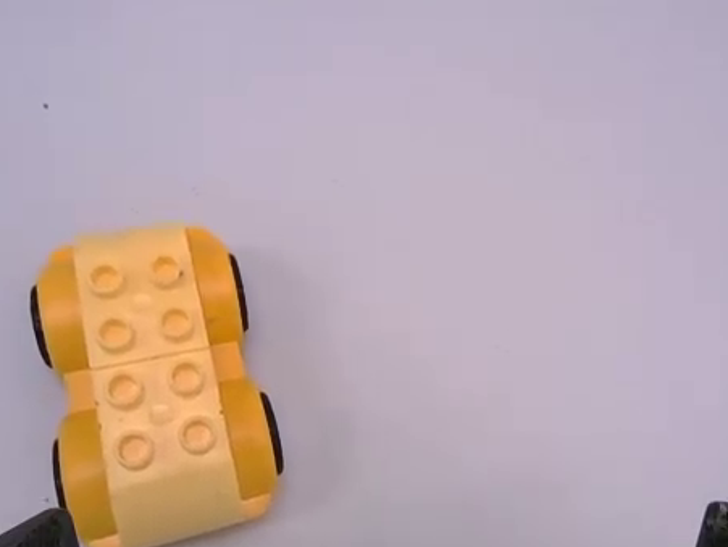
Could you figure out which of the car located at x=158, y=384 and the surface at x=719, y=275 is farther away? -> The surface at x=719, y=275.
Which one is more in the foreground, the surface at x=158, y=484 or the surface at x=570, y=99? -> The surface at x=158, y=484.
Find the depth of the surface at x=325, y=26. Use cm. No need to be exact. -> ~28 cm.
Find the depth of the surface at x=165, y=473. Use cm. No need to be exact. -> ~16 cm.
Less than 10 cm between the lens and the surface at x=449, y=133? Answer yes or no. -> No.
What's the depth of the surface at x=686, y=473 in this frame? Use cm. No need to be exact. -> ~23 cm.
